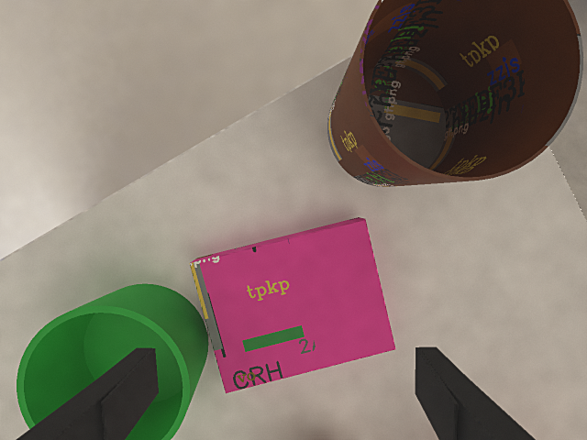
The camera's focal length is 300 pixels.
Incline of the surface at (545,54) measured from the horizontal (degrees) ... 89
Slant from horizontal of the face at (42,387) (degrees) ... 88
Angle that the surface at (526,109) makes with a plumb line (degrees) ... 1
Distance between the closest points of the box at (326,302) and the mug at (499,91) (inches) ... 1.0
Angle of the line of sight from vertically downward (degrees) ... 4
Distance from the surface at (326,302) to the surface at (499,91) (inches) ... 6.7
